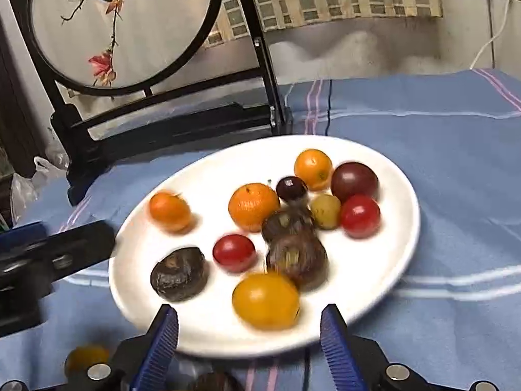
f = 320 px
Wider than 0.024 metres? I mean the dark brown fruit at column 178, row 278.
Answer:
Yep
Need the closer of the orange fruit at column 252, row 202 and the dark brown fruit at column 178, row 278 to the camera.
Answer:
dark brown fruit
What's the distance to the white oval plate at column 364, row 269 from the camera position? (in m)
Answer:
0.21
